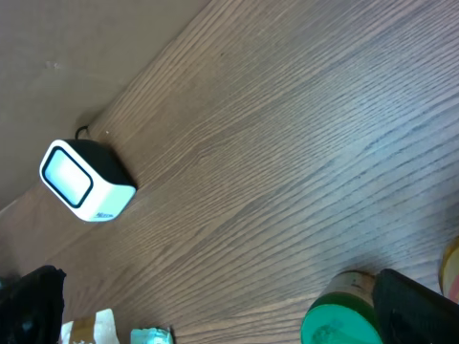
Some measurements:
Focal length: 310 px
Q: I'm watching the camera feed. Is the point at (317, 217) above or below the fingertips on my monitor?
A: Above.
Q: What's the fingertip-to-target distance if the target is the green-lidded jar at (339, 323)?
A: 7.6 inches.
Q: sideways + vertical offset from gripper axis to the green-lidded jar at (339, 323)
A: Right: 3.5 inches, then down: 5.5 inches.
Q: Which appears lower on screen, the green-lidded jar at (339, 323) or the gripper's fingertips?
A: The green-lidded jar at (339, 323).
